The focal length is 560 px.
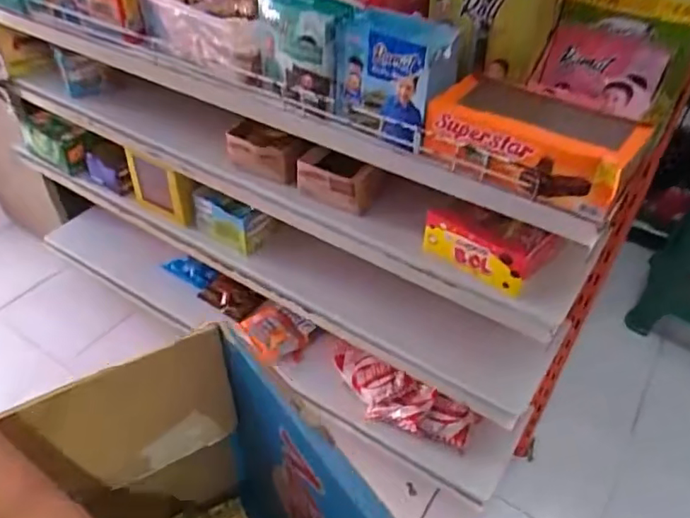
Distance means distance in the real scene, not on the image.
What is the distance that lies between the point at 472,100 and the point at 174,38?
17.24 inches

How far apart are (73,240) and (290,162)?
0.92 m

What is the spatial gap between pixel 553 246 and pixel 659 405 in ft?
2.79

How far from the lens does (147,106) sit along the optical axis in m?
0.99

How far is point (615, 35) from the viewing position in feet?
1.93

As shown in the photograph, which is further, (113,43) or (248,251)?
(248,251)

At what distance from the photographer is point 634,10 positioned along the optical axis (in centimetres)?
57.4

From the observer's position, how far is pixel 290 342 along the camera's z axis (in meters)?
1.20

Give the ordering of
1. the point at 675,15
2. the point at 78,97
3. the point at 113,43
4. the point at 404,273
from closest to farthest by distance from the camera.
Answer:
1. the point at 675,15
2. the point at 404,273
3. the point at 113,43
4. the point at 78,97

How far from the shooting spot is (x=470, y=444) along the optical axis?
3.385ft

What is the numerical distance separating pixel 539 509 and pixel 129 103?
1.16 m

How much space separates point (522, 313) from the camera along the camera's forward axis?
670 mm

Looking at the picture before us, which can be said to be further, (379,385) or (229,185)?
(379,385)

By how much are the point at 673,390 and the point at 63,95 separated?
4.819 ft

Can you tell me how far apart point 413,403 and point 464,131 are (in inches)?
24.20

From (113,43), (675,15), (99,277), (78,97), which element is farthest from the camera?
(99,277)

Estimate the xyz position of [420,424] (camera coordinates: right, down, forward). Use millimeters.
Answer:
(139, 304, 1024)

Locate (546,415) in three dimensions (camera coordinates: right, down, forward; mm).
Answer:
(497, 386, 1378)

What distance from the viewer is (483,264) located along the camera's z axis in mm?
681

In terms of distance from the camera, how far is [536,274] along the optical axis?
2.271 feet

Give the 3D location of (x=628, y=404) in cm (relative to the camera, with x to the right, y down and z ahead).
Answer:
(67.1, 34.4, 132.5)

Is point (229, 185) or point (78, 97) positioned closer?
point (229, 185)

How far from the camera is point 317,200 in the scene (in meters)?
0.82
